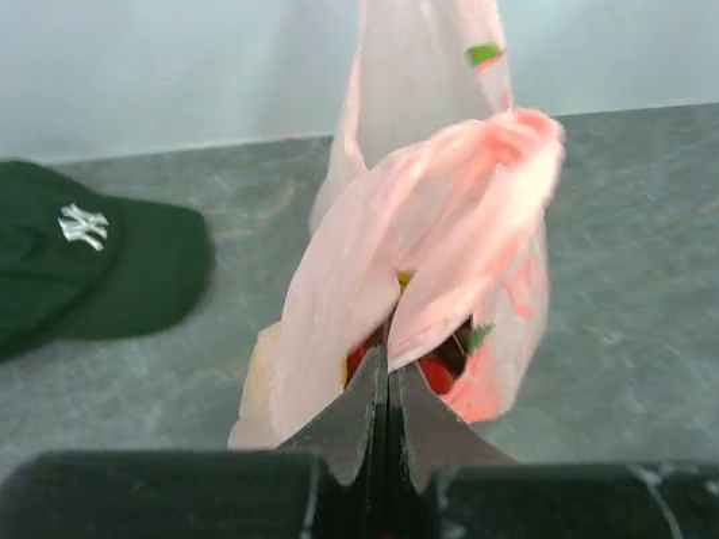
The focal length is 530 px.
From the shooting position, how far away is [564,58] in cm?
59.2

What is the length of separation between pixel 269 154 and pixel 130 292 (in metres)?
0.22

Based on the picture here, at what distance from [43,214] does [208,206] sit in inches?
6.21

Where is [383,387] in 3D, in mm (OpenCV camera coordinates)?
(5, 26, 114)

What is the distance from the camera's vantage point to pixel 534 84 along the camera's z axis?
0.62m

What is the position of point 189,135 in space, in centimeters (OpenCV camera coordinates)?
(-18.3, -14.4, 59.3)

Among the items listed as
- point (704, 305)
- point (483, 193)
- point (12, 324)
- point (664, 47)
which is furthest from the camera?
point (664, 47)

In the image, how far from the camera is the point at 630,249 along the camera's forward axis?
57.2cm

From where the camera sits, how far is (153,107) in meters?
0.55

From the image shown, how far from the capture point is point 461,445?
81 millimetres

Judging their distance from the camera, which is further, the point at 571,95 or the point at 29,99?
the point at 571,95

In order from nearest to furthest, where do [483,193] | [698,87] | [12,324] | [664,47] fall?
[483,193], [12,324], [664,47], [698,87]

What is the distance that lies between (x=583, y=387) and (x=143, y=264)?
42.6 centimetres

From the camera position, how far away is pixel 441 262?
0.15m

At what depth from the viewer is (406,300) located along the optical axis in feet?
0.50

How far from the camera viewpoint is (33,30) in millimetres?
466

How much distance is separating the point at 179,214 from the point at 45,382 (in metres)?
0.19

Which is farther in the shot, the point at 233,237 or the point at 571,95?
the point at 571,95

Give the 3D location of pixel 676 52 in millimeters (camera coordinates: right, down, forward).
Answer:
(376, -259, 611)

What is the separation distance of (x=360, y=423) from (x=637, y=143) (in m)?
0.68

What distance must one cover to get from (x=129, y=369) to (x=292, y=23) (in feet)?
1.14

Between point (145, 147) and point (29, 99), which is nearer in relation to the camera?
point (29, 99)

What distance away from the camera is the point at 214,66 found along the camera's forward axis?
0.53 m
